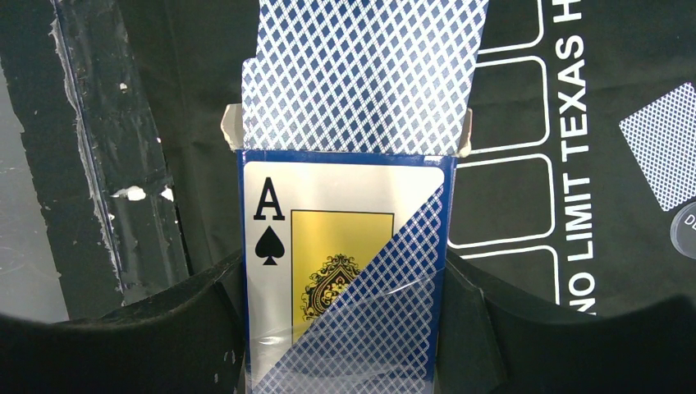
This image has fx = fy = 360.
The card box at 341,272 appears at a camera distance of 4.4 inches.
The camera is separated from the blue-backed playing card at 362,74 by 4.0 inches.
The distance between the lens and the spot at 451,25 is 3.9 inches.
